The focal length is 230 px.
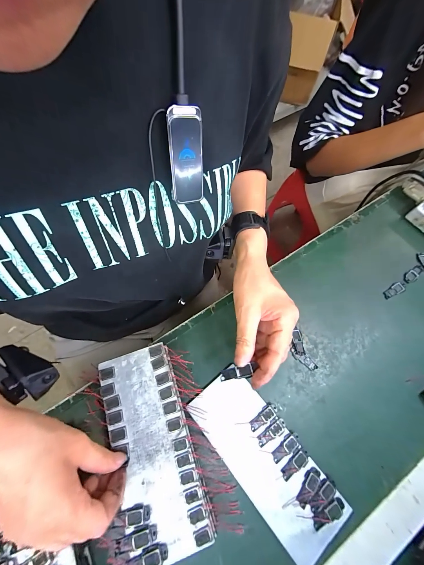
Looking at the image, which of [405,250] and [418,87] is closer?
[405,250]

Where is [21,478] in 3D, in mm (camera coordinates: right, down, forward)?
(-137, 141, 166)

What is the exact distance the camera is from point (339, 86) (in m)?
0.466

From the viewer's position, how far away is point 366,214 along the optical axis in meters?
0.403

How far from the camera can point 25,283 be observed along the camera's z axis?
0.554ft

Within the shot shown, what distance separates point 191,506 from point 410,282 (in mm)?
421

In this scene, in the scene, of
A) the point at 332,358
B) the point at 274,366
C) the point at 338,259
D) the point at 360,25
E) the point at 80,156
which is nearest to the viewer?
the point at 80,156

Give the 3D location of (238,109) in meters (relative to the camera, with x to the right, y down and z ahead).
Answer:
(0.024, -0.159, 0.212)

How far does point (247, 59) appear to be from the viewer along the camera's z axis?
19.6 centimetres

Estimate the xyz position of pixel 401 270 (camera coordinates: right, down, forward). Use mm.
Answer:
(302, -18, 368)

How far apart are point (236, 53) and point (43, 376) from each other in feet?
1.105

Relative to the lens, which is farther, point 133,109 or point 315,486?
point 315,486

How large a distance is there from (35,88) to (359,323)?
409mm

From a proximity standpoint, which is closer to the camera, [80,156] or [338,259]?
[80,156]

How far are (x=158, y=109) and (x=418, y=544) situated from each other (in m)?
0.492

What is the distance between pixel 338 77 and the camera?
0.461 metres

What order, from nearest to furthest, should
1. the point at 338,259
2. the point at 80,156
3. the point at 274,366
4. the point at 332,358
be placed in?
1. the point at 80,156
2. the point at 274,366
3. the point at 332,358
4. the point at 338,259

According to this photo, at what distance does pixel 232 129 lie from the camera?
21.2cm

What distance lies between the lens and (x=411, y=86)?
467mm

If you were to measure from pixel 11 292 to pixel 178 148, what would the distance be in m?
0.162

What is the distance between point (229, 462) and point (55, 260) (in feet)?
0.919

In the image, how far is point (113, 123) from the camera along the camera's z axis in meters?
0.145

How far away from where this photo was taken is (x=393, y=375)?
312 millimetres
